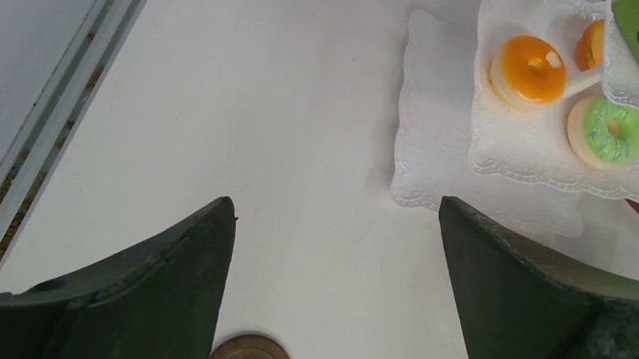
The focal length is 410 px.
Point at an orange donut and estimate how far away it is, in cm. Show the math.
Pixel: (527, 68)
Edge pixels: (501, 47), (555, 101)
Apparent size = sqrt((555 - 501)**2 + (101 - 47)**2) = 76 px
Physical size ~ 6.5 cm
Depth = focal length * physical size / apparent size = 410 * 6.5 / 76 = 35.1 cm
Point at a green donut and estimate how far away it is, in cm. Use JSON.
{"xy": [616, 149], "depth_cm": 36.1}
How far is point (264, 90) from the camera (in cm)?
46.3
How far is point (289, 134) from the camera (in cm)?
45.9
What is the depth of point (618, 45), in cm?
25.5
